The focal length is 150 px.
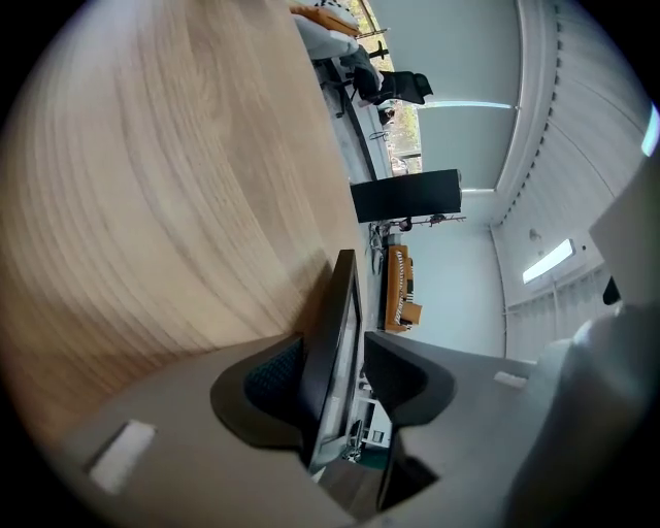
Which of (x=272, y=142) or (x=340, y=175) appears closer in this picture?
(x=272, y=142)

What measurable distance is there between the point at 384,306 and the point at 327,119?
3100 millimetres

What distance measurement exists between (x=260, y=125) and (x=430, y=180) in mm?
1492

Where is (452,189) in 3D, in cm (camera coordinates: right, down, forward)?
(102.1, -60.6, 105.6)

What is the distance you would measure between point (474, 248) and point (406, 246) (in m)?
1.671

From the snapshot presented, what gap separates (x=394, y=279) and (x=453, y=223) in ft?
7.034

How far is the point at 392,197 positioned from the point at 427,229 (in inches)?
104.51

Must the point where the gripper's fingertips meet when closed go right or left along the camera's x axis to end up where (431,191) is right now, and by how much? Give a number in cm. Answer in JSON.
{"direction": "right", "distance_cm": 85.0}

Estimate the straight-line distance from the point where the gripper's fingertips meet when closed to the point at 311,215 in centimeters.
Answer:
9.9

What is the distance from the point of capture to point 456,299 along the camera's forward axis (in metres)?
2.589

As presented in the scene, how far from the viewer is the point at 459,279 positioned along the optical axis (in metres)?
2.682

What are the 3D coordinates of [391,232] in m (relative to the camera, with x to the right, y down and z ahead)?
(1.479, -0.694, 3.684)

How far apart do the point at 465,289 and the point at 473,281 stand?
26.3 cm

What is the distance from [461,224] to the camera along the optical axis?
2.993 metres

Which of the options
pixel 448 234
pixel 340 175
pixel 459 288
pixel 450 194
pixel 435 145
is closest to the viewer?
pixel 340 175

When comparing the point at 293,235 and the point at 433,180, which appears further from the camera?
the point at 433,180

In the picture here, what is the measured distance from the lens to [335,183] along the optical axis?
0.578 feet

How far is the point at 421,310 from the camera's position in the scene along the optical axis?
2815 mm

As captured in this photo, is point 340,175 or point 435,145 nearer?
point 340,175

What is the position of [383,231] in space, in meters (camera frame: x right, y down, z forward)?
(1.094, -0.618, 3.189)

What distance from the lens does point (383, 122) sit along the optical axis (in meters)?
1.579

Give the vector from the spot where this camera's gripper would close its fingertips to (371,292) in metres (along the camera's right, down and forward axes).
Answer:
(0.572, 0.412, 2.078)

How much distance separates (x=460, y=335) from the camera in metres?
2.314

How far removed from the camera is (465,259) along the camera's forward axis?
2.736 metres

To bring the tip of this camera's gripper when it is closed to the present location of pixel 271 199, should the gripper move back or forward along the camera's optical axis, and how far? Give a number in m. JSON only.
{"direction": "back", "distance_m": 0.020}

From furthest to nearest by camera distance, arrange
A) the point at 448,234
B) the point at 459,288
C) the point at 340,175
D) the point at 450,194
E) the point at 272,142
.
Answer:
the point at 448,234, the point at 459,288, the point at 450,194, the point at 340,175, the point at 272,142

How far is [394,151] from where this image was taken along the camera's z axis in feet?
6.955
